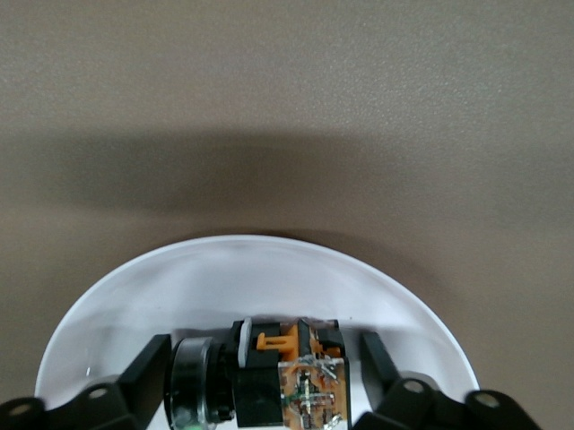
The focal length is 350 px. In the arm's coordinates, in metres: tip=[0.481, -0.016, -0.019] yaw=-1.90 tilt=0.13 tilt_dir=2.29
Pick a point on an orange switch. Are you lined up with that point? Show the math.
Orange switch: pixel (279, 377)
Going straight down, the gripper lands at: (266, 342)
Error right in the image ≈ 0.010 m
Error up in the image ≈ 0.013 m (as if seen from straight overhead; perspective puts the point's pixel below the landing spot)
Image right, in the arm's axes = (cos(yaw), sin(yaw)) = (cos(-1.90), sin(-1.90)) = (-0.323, -0.946)
Image up, in the arm's axes = (-sin(yaw), cos(yaw)) = (0.946, -0.323)
Move = error right × image right + error up × image up = 0.010 × (-0.323, -0.946) + 0.013 × (0.946, -0.323) = (0.009, -0.014) m
Target = tip + move = (0.481, -0.016) + (0.009, -0.014) = (0.490, -0.030) m
Length of the move = √(0.009² + (-0.014)²) = 0.017 m
Lined up (within 0.02 m)? 0.017 < 0.02, so yes
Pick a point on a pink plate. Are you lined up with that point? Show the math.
Pink plate: pixel (270, 270)
Going straight down, the gripper lands at: (266, 342)
Error right in the image ≈ 0.006 m
Error up in the image ≈ 0.045 m
Image right, in the arm's axes = (cos(yaw), sin(yaw)) = (cos(-1.90), sin(-1.90)) = (-0.323, -0.946)
Image up, in the arm's axes = (-sin(yaw), cos(yaw)) = (0.946, -0.323)
Move = error right × image right + error up × image up = 0.006 × (-0.323, -0.946) + 0.045 × (0.946, -0.323) = (0.041, -0.020) m
Target = tip + move = (0.481, -0.016) + (0.041, -0.020) = (0.522, -0.036) m
Length of the move = √(0.041² + (-0.020)²) = 0.046 m
Lined up (within 0.02 m)? 0.046 ≥ 0.02, so no
